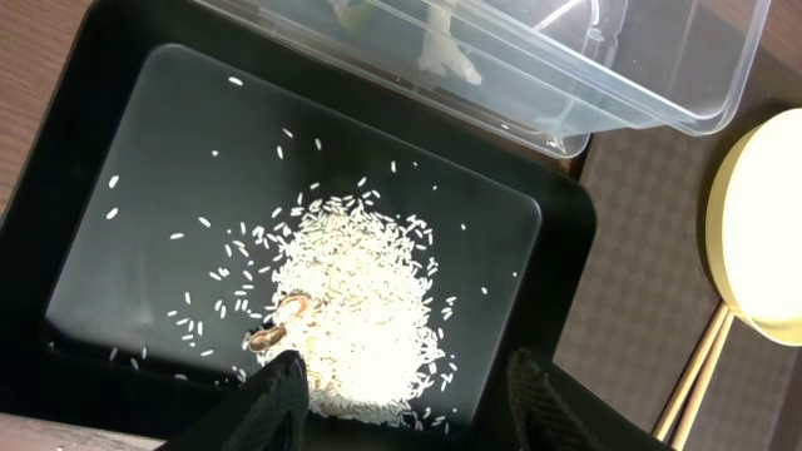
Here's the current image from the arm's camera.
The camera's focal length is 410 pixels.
Where is the black tray seen at (59, 387) left-right relative to the gripper fingers, and how far?
left by 0.156 meters

What is the forward (approach-axis) distance from the jaw tips to the black tray seen at (59, 387)?
0.061 meters

